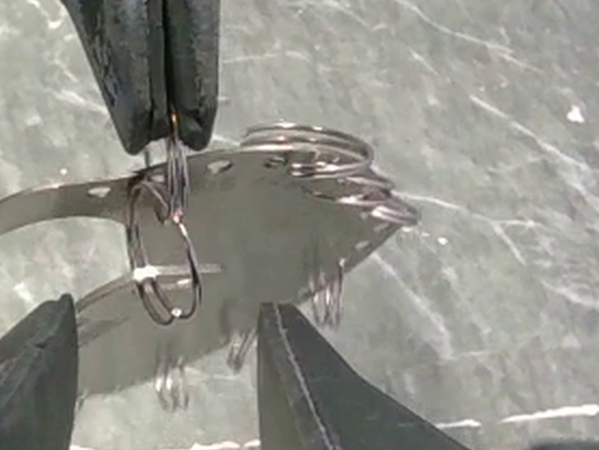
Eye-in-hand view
Query: Let me know the depth of the point at (392, 392).
Result: approx. 19.0 inches
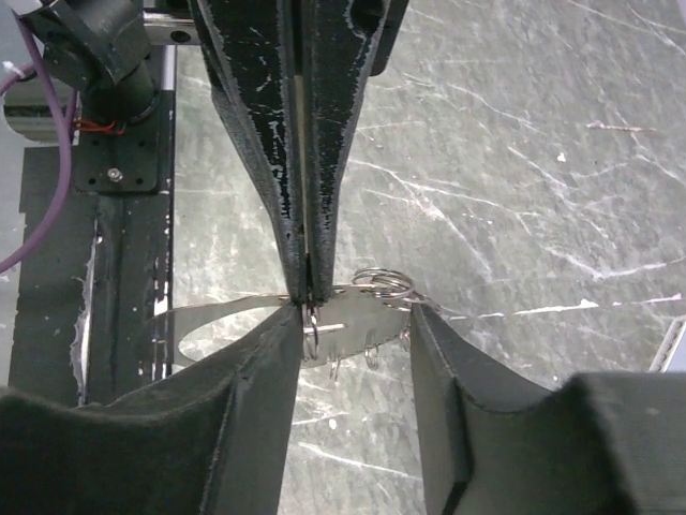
Query: Let me know the depth of the point at (93, 72).
Result: approx. 14.2 inches
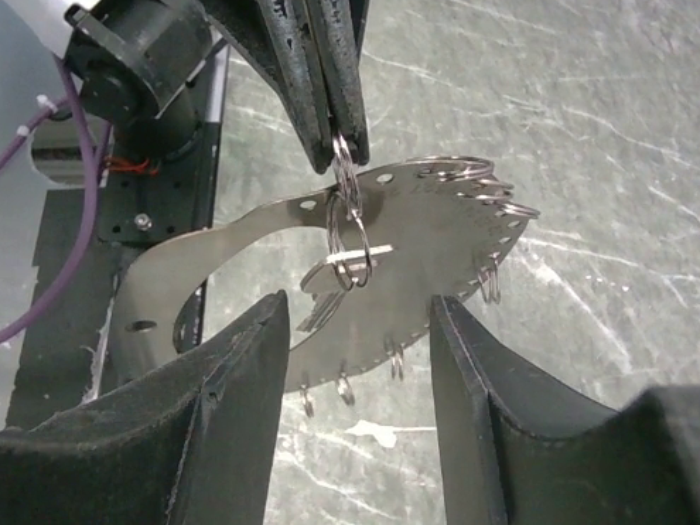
Query: Let me know the depth of the point at (215, 166).
Result: approx. 20.0 inches
